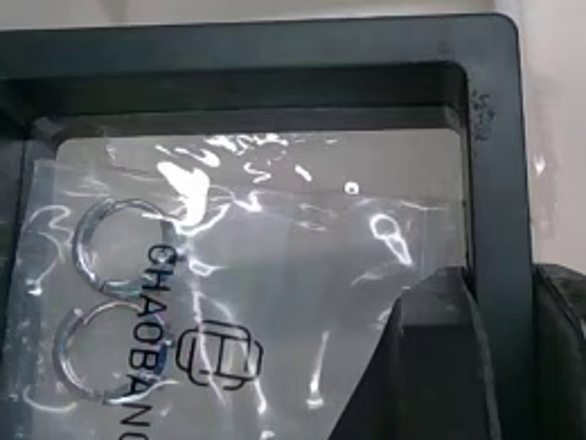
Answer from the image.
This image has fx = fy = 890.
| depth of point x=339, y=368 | 10.1 cm. |
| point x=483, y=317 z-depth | 9.0 cm. |
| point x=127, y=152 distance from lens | 11.1 cm. |
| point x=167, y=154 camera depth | 10.9 cm. |
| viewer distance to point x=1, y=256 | 10.9 cm. |
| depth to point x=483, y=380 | 7.0 cm. |
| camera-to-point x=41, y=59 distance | 10.7 cm. |
